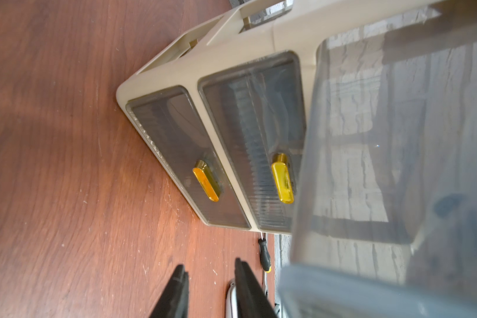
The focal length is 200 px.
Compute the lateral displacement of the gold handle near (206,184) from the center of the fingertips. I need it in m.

Left: 0.008 m.

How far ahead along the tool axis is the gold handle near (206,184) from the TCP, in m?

0.101 m.

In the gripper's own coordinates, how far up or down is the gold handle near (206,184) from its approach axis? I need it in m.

Down: 0.024 m.

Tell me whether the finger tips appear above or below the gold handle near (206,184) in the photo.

Below.

